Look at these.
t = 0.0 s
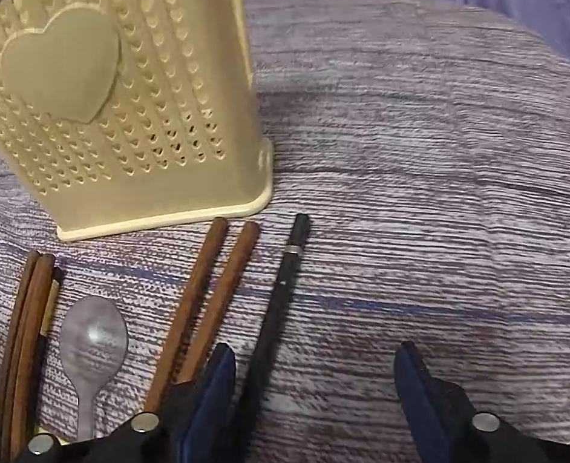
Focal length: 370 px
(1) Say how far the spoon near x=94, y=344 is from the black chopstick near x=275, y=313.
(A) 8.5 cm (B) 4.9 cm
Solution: (A) 8.5 cm
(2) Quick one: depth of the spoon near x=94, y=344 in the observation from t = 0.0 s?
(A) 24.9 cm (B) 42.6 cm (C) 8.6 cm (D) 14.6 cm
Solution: (D) 14.6 cm
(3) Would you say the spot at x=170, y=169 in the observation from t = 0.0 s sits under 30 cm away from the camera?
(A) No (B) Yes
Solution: (B) Yes
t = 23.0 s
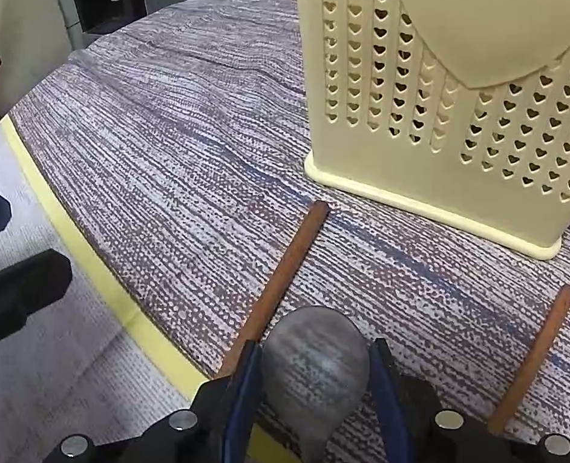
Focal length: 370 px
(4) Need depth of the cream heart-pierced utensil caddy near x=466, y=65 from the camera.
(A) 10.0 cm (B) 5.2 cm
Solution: (A) 10.0 cm
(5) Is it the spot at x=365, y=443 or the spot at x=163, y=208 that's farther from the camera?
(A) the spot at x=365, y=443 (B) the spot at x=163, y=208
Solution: (B) the spot at x=163, y=208
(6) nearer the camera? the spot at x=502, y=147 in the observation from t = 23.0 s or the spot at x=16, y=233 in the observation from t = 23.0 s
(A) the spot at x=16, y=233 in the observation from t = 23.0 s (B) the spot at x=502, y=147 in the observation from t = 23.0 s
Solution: (B) the spot at x=502, y=147 in the observation from t = 23.0 s
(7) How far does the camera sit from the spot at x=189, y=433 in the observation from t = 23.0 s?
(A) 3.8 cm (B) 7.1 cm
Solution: (B) 7.1 cm
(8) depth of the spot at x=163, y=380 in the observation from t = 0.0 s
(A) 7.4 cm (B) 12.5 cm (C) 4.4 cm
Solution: (B) 12.5 cm
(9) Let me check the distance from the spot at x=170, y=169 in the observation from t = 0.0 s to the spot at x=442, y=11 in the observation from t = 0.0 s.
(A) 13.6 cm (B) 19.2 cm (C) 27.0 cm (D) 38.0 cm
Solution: (D) 38.0 cm
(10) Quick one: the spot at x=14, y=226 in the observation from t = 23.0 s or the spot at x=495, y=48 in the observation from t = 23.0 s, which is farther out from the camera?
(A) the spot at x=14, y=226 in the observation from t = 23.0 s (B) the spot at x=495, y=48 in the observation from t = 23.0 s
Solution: (A) the spot at x=14, y=226 in the observation from t = 23.0 s
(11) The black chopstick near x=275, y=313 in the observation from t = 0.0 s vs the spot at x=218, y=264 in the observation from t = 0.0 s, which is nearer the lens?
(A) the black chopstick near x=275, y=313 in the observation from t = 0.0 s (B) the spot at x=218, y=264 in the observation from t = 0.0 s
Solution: (A) the black chopstick near x=275, y=313 in the observation from t = 0.0 s
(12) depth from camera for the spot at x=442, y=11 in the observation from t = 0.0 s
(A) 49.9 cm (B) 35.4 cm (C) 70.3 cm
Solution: (B) 35.4 cm
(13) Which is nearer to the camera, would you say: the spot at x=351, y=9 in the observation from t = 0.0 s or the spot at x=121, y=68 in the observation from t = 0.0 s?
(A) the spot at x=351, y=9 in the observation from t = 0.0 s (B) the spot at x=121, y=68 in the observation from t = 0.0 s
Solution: (B) the spot at x=121, y=68 in the observation from t = 0.0 s
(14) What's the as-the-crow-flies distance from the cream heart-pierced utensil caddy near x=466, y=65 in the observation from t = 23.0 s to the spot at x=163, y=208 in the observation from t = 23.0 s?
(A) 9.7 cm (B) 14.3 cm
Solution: (B) 14.3 cm
